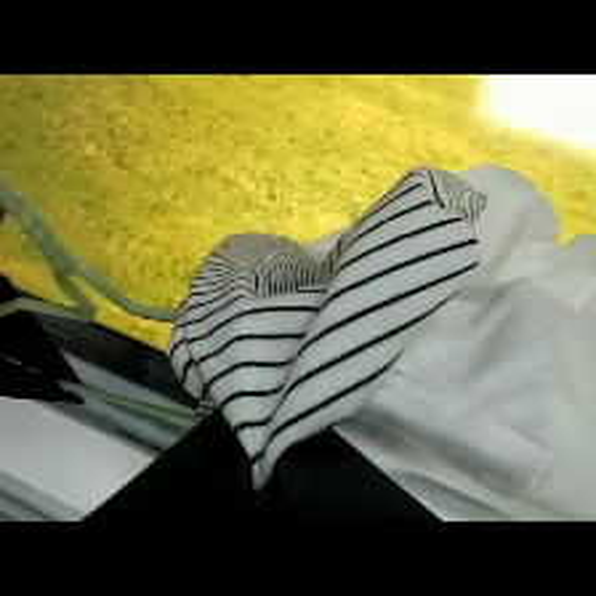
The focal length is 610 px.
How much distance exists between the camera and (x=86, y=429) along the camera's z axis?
467 mm

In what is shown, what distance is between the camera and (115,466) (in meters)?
0.461

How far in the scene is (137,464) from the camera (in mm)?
457

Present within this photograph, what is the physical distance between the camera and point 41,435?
47.6cm

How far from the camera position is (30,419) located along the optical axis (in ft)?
1.573

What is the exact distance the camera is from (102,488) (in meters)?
0.463

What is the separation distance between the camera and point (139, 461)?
17.95 inches

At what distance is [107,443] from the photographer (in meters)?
0.463
